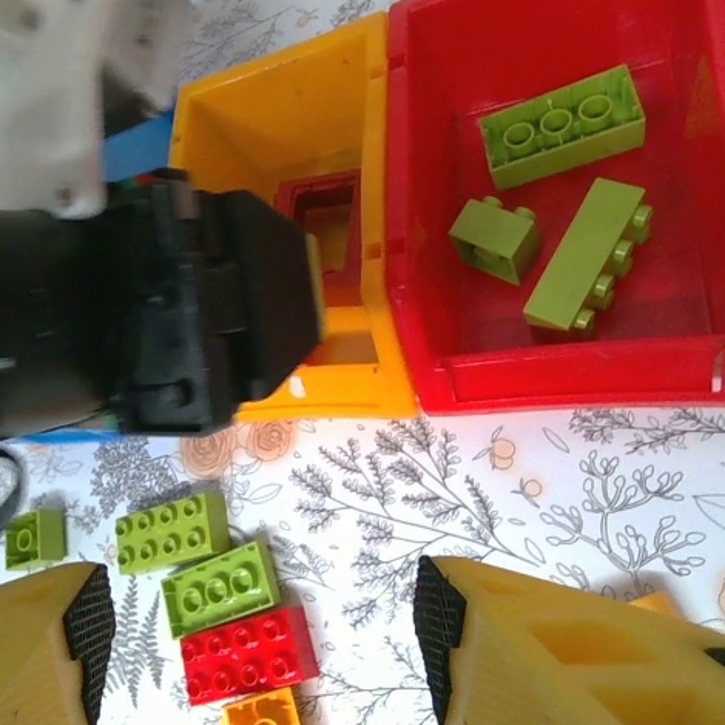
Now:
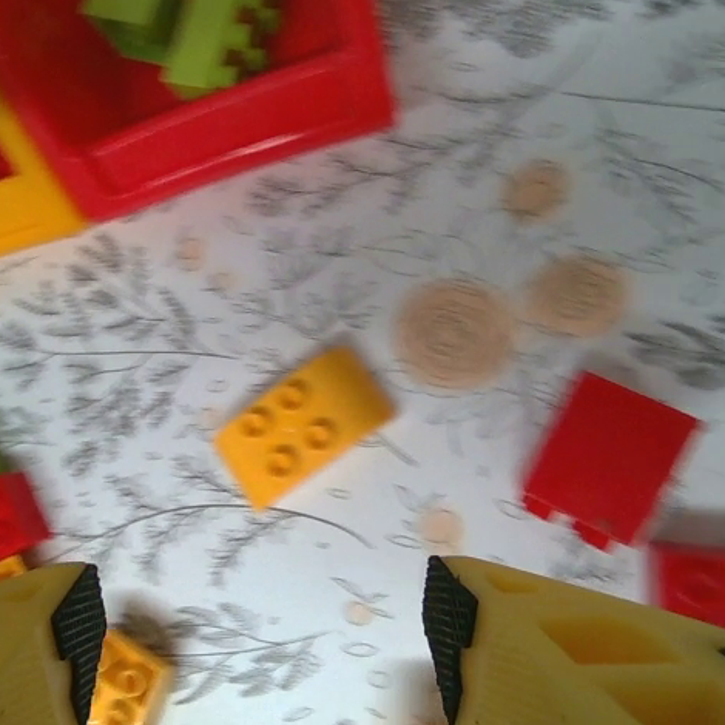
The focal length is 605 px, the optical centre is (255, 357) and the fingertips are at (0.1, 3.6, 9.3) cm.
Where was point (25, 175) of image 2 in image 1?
[382, 366]
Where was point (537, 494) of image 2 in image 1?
out of view
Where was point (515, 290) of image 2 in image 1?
out of view
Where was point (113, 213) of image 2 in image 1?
[449, 412]
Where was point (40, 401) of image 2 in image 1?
[328, 546]
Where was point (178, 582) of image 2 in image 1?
out of view
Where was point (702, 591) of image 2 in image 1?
out of view
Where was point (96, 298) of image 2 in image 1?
[400, 468]
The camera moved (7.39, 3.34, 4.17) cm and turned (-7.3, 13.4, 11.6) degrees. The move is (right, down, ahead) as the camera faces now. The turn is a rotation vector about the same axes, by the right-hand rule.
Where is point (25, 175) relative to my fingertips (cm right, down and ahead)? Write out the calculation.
Same point in image 1: (382, 366)
Lens distortion: small
Corrected for the turn = (382, 366) rotated by (7.3, -13.4, -11.6) degrees = (231, 278)
Disparity in x = 231 - 25 = 206 px
Pixels from centre = 231 - 255 = -24 px
Depth = (focal length × move right - pixels from centre × move ahead) / disparity = (605 × 7.39 - (-24) × 4.17) / 206 = (4470.95 - (-100.08)) / 206 = 4571.03 / 206 = 22.2 cm
Right of the camera = (x - centre x) × depth / focal length = (25 - 255) × 22.2 / 605 = -8.4 cm
Down from the camera = (y - centre y) × depth / focal length = (175 - 357) × 22.2 / 605 = -6.7 cm
From the fingertips = (right, down, depth) - fingertips = (-8.4, -6.7, 22.2) - (0.1, 3.6, 9.3) = (-8.5, -10.3, 12.9) cm
If I closed now, would that point be between the fingertips? no
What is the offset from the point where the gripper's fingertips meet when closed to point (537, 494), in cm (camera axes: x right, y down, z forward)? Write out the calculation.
Same point in image 1: out of view, so can't triangulate
Depth ≈ 16.8 cm
Right of the camera = (x - centre x) × depth / focal length = (537 - 255) × 16.8 / 605 = 7.8 cm
Down from the camera = (y - centre y) × depth / focal length = (494 - 357) × 16.8 / 605 = 3.8 cm
From the fingertips = (right, down, depth) - fingertips = (7.8, 3.8, 16.8) - (0.1, 3.6, 9.3) = (7.7, 0.2, 7.5) cm
If I closed now, would that point be between the fingertips? no
